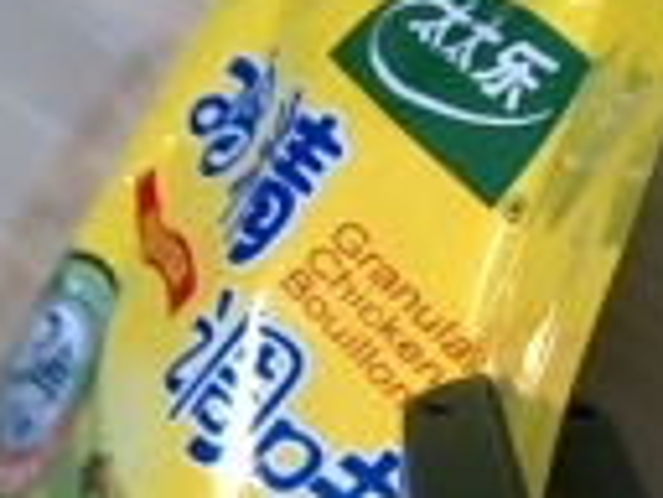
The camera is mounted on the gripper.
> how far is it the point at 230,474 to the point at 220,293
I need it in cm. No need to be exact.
The distance is about 3 cm.
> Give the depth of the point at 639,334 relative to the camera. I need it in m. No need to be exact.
Its depth is about 0.17 m.
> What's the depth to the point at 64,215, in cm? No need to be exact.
I'd estimate 27 cm.
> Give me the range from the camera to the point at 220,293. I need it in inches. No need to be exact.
Estimated at 6 in.
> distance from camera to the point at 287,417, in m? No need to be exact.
Roughly 0.13 m from the viewpoint.
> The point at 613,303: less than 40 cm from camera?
Yes.
